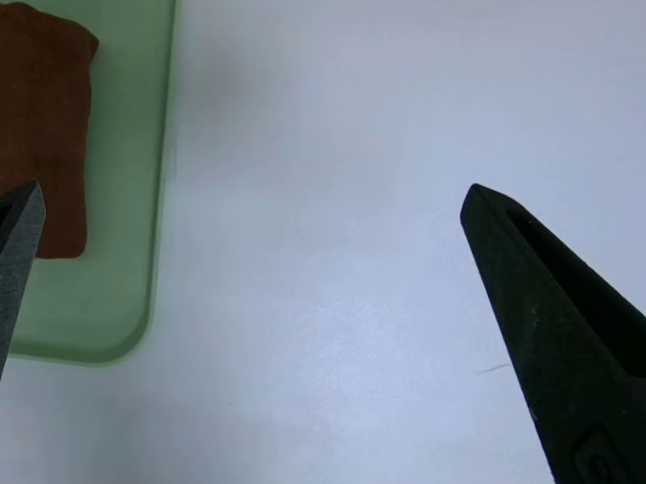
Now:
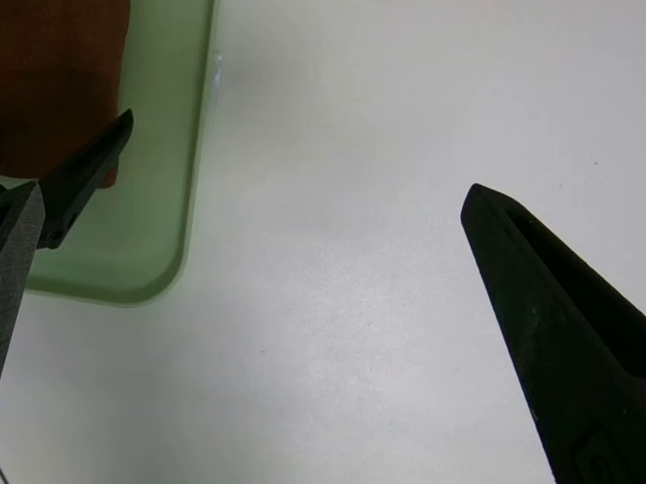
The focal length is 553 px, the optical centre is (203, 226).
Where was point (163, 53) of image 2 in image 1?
[124, 130]
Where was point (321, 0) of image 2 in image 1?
[267, 77]
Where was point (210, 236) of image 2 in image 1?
[175, 296]
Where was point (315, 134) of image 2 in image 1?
[268, 198]
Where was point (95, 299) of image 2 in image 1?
[70, 360]
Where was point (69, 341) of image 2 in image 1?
[46, 401]
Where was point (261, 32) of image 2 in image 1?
[213, 107]
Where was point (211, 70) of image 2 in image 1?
[170, 143]
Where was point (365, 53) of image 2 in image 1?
[309, 123]
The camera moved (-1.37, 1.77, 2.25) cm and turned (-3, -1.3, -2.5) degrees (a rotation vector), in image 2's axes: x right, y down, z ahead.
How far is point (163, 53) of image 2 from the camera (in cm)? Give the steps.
Match in image 1: (124, 130)
Lens distortion: small
With the camera's turn undone = (124, 130) rotated by (3, 1.3, 2.5) degrees = (141, 97)
Parallax in y = 97 − 53 = 44 px
Pixels from centre = 97 − 226 = -129 px
Depth = (focal length × move down − pixels from centre × move ahead) ÷ parallax = (553 × 1.77 − (-129) × 2.25) ÷ 44 = (978.81 − (-290.25)) ÷ 44 = 1269.06 ÷ 44 = 28.8 cm
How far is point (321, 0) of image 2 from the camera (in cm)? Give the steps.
Match in image 1: (267, 77)
Lens distortion: small
With the camera's turn undone = (267, 77) rotated by (3, 1.3, 2.5) degrees = (288, 48)
Parallax in y = 48 − 0 = 48 px
Pixels from centre = 48 − 226 = -178 px
Depth = (focal length × move down − pixels from centre × move ahead) ÷ parallax = (553 × 1.77 − (-178) × 2.25) ÷ 48 = (978.81 − (-400.5)) ÷ 48 = 1379.31 ÷ 48 = 28.7 cm
